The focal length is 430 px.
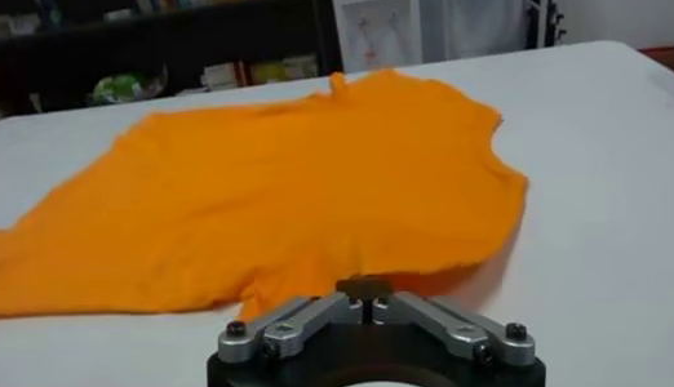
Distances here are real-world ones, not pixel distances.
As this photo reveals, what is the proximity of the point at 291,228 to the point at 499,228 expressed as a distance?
177mm

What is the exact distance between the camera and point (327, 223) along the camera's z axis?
387 mm

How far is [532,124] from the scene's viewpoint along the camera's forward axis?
48.4 centimetres

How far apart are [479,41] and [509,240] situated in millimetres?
1719

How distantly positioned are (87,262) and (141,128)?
300 millimetres

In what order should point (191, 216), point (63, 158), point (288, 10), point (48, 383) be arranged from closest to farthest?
1. point (48, 383)
2. point (191, 216)
3. point (63, 158)
4. point (288, 10)

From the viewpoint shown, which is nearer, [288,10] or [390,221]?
[390,221]

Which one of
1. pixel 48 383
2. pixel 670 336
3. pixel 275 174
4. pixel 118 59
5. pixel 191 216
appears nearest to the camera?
pixel 670 336

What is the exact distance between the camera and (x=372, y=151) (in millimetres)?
489

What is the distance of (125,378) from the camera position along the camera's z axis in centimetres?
28.6

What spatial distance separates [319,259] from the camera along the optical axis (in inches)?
13.33

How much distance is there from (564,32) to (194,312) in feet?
6.116

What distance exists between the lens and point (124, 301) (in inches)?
13.66

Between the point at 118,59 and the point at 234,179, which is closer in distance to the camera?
the point at 234,179

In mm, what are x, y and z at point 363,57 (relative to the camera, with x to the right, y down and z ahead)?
(99, -505, 1576)

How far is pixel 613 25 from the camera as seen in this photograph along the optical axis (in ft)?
5.702

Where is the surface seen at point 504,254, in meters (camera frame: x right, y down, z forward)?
(0.127, 0.046, 0.322)

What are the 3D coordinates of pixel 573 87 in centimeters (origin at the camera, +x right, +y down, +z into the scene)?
(30.8, -13.8, 54.7)

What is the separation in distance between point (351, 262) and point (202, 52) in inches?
74.30

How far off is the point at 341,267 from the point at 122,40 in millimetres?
2076

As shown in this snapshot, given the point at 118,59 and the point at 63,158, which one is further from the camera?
the point at 118,59

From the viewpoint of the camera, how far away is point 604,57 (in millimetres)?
609

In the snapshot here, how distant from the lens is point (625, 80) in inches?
21.15
